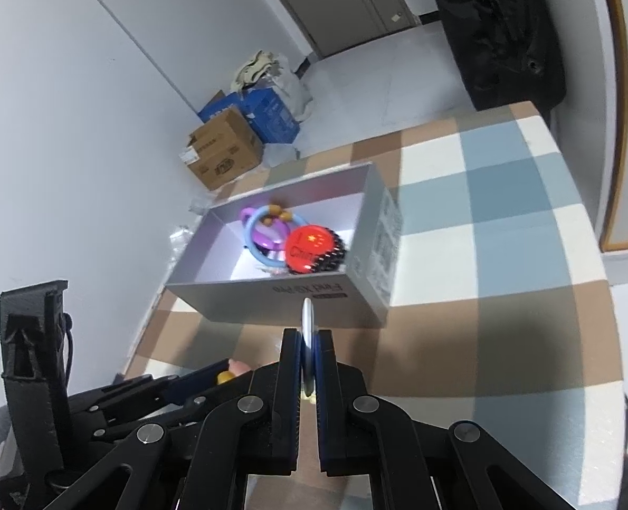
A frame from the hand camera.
Operator: Report the depth value at the spot at [330, 22].
Robot: 205.0 centimetres
Operator: Which one is closer to the lens, the spot at [330, 227] or the spot at [572, 301], in this image?
Robot: the spot at [572, 301]
Operator: Between the spot at [330, 22] and the spot at [123, 132], how far is it?
Robot: 188.2 centimetres
